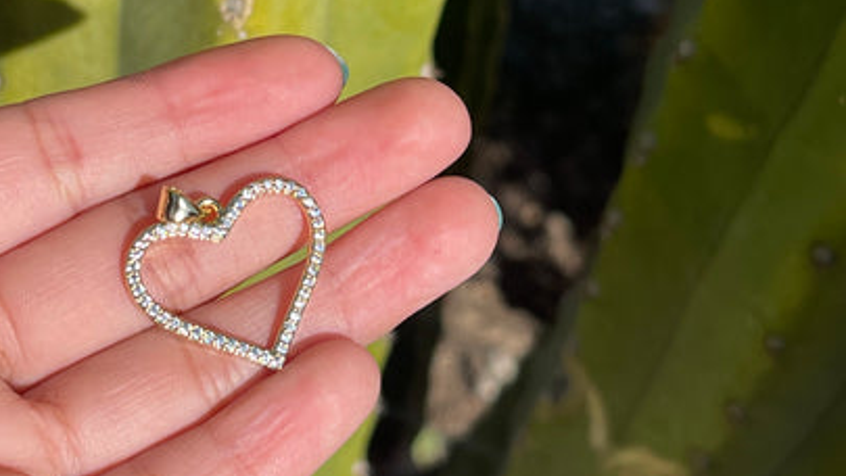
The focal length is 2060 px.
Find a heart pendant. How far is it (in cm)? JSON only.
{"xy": [216, 232], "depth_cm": 27.8}
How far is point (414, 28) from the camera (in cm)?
29.1
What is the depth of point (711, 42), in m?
0.278
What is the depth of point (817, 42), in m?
0.270
